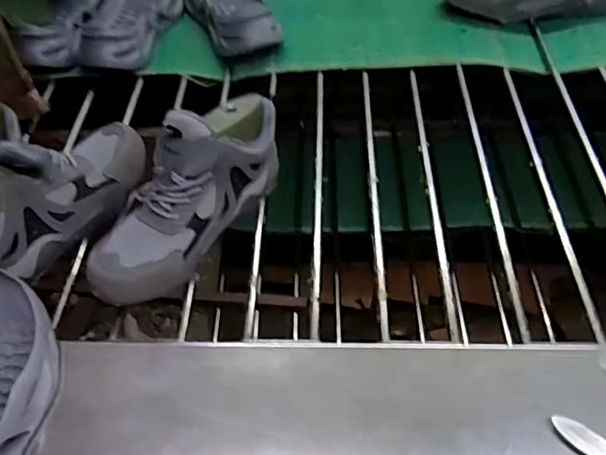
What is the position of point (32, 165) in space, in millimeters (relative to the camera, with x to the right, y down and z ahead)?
(-279, -61, 551)

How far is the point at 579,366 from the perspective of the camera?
0.49 metres

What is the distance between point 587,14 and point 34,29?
87.9cm

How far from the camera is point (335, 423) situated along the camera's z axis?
444 mm

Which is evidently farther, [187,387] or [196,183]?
[196,183]

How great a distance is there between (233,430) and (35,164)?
341 mm

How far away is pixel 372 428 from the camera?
1.442 feet

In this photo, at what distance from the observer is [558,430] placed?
436 millimetres

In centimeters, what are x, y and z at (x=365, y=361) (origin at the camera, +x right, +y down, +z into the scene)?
(5.6, 12.2, 47.4)

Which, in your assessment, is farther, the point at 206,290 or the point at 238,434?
the point at 206,290

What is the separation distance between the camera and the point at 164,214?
0.56 meters

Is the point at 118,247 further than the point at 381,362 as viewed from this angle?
Yes

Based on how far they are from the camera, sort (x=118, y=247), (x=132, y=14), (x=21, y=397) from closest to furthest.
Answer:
1. (x=21, y=397)
2. (x=118, y=247)
3. (x=132, y=14)

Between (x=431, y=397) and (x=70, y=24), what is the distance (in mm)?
841

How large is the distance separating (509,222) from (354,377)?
28.79 inches

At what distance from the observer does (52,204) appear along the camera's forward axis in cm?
57.8

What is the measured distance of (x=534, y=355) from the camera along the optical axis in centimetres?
49.3

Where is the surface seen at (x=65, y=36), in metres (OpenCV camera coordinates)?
(-0.386, -0.301, 0.901)

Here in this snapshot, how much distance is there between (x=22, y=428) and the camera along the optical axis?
0.42m

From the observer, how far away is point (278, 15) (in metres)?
1.00

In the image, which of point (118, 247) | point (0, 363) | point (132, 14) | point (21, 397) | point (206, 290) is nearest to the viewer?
point (21, 397)

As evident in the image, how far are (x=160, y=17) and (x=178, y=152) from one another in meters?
0.52

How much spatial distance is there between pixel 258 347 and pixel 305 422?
8.4 centimetres
